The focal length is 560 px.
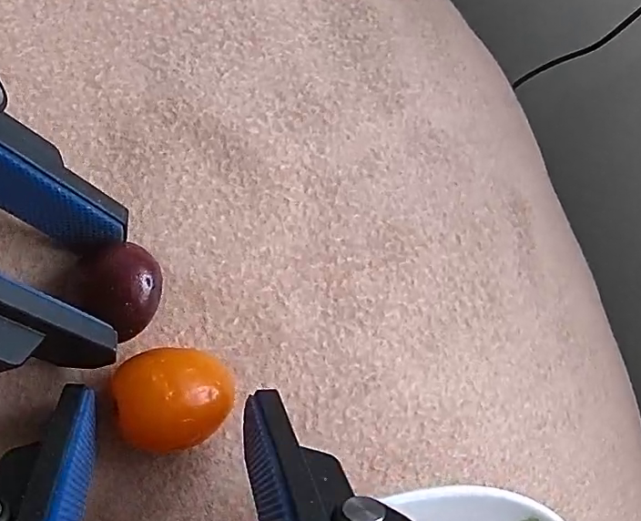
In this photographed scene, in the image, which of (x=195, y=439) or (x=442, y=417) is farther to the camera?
(x=442, y=417)

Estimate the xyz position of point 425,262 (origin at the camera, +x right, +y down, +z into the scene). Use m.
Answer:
(0.034, 0.001, 0.177)

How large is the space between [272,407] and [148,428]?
0.03 meters

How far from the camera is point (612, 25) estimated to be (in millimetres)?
288

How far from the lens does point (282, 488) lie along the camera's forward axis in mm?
89

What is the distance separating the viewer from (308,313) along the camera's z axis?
5.98 inches

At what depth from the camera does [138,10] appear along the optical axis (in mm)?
158

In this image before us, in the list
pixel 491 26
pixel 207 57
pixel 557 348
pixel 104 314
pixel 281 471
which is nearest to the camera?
pixel 281 471

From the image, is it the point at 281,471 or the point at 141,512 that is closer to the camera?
the point at 281,471

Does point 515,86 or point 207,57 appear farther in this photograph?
point 515,86

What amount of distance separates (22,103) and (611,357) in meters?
0.24

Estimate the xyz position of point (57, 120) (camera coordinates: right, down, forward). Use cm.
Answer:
(-6.9, -3.9, 13.6)

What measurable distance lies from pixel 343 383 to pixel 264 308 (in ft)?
0.10

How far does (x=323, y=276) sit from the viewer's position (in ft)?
0.52

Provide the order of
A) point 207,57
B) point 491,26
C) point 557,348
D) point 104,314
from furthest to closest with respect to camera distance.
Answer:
point 491,26, point 557,348, point 207,57, point 104,314

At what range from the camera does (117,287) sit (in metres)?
0.12

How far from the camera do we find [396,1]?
0.697ft

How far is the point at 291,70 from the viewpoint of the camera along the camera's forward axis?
0.17 meters

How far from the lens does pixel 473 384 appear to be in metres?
0.17

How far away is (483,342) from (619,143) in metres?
0.21

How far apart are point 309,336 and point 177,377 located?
0.04m

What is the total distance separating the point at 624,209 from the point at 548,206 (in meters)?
0.15

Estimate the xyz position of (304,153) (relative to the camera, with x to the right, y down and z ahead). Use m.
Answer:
(-0.004, -0.032, 0.167)
